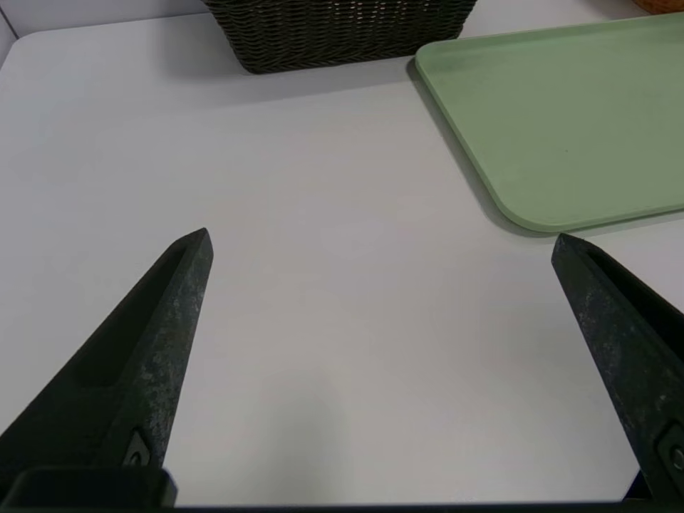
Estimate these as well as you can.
<question>I'd like the distance from the camera to the surface at 509,487.
(A) 35.0 cm
(B) 55.5 cm
(C) 22.1 cm
(D) 87.9 cm</question>
<answer>(C) 22.1 cm</answer>
<question>I'd like the distance from the camera to the surface at 616,45.
(A) 100.4 cm
(B) 69.2 cm
(C) 47.7 cm
(D) 32.9 cm</question>
<answer>(C) 47.7 cm</answer>
<question>I'd like the distance from the camera to the surface at 361,142.
(A) 39.5 cm
(B) 18.4 cm
(C) 84.6 cm
(D) 181.4 cm</question>
<answer>(A) 39.5 cm</answer>
<question>I'd like the distance from the camera to the surface at 460,184.
(A) 17.0 cm
(B) 24.7 cm
(C) 51.9 cm
(D) 35.8 cm</question>
<answer>(D) 35.8 cm</answer>
<question>I'd like the distance from the camera to the surface at 665,422.
(A) 7.9 cm
(B) 12.6 cm</question>
<answer>(A) 7.9 cm</answer>
<question>I'd like the distance from the camera to the surface at 569,23.
(A) 16.7 cm
(B) 52.1 cm
(C) 91.8 cm
(D) 29.5 cm</question>
<answer>(B) 52.1 cm</answer>
<question>What depth would a depth sensor at the camera report for the surface at 94,423?
(A) 30.3 cm
(B) 6.6 cm
(C) 11.0 cm
(D) 18.2 cm</question>
<answer>(B) 6.6 cm</answer>
